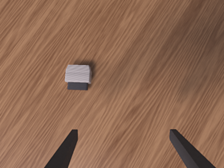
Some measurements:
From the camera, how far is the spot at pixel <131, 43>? 21cm
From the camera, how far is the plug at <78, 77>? 20cm
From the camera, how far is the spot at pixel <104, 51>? 21cm
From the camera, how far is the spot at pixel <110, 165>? 19cm
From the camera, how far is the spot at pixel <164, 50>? 21cm
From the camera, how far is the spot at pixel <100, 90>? 21cm
